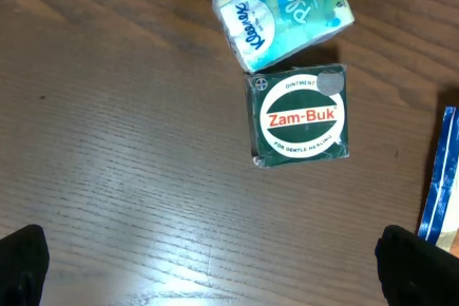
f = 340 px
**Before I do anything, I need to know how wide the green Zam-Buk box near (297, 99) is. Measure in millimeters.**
63

